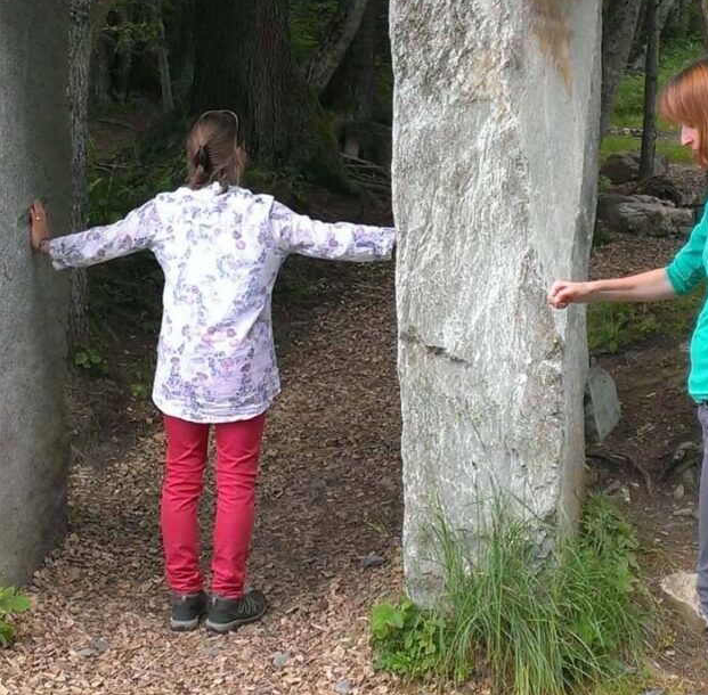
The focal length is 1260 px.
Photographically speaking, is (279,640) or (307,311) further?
(307,311)

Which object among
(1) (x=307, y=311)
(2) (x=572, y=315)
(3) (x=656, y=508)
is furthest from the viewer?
(1) (x=307, y=311)

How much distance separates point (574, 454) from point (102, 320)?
353cm

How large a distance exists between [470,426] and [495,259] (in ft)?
1.70

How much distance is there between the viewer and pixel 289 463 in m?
5.93

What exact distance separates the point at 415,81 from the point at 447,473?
3.93 feet

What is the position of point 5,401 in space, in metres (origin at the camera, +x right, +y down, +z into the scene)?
(-1.18, 0.18, 4.25)

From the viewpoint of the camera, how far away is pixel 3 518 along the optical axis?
4329 millimetres

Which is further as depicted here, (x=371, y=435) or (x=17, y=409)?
(x=371, y=435)

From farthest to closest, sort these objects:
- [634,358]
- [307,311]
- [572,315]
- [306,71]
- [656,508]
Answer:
1. [306,71]
2. [307,311]
3. [634,358]
4. [656,508]
5. [572,315]

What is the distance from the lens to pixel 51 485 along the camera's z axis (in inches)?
187

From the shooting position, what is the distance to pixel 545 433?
3.80 metres

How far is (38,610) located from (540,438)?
1.88 metres

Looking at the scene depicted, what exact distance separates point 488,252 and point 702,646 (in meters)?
1.43

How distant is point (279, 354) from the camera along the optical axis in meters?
7.35

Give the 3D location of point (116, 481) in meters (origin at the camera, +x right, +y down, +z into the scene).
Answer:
(-1.09, 0.61, 5.77)

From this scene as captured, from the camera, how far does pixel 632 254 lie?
902 cm

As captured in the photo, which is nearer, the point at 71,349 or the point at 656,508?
the point at 656,508

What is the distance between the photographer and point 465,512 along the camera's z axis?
12.8 ft

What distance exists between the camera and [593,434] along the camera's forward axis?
4983 millimetres

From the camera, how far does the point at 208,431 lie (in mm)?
4119

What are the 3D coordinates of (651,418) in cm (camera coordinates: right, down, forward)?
(124, 29, 527)

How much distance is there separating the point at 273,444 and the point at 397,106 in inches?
109
